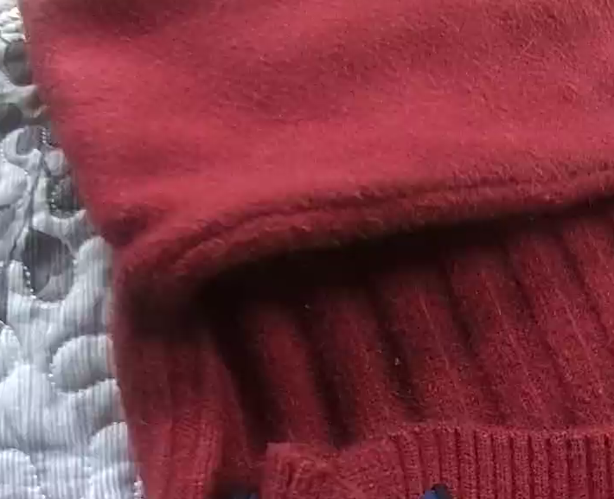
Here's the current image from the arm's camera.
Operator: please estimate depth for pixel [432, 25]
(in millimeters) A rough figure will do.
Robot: About 192 millimeters
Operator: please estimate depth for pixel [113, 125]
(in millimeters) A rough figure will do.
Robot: About 161 millimeters
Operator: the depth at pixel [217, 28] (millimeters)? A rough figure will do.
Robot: About 189 millimeters
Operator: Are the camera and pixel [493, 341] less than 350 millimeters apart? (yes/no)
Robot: Yes
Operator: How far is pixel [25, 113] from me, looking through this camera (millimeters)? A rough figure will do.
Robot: About 193 millimeters
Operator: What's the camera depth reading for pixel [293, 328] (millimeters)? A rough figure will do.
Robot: About 146 millimeters
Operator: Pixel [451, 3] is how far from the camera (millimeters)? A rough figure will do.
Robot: About 198 millimeters
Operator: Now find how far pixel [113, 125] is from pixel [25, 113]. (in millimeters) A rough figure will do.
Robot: About 65 millimeters
